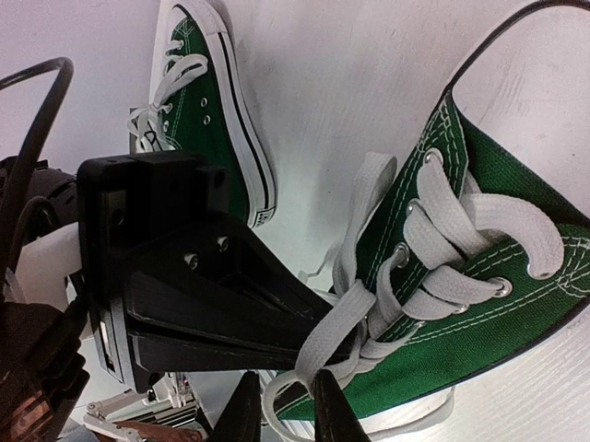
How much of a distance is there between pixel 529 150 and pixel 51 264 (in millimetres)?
153

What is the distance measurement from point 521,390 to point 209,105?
28.1 centimetres

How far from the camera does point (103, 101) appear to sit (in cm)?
52.8

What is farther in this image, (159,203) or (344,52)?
(344,52)

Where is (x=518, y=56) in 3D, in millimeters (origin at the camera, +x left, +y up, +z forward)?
(-61, 43, 61)

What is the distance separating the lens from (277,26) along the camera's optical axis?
20.4cm

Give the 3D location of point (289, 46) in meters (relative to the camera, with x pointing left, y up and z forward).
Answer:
(-0.001, 0.121, 0.198)

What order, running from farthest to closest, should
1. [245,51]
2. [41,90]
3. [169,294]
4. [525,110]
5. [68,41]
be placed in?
[41,90] → [68,41] → [245,51] → [169,294] → [525,110]

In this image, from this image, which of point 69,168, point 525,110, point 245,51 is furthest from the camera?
point 69,168

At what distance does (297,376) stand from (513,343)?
78 millimetres

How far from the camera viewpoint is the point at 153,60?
0.518 m

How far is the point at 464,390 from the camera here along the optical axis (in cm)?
13.4

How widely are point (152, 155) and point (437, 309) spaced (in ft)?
0.391

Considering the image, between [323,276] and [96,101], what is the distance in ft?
1.886

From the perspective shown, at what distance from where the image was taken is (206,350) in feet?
0.328

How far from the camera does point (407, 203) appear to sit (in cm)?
10.2

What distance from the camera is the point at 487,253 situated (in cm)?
7.8

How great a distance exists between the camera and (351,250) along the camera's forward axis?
0.108 meters

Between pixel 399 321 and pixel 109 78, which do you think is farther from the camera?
pixel 109 78

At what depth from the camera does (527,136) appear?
0.064 meters

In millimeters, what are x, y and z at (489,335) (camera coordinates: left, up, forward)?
(-71, -41, 92)

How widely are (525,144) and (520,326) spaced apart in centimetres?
6.0

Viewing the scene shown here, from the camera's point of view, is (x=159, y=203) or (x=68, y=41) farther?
(x=68, y=41)
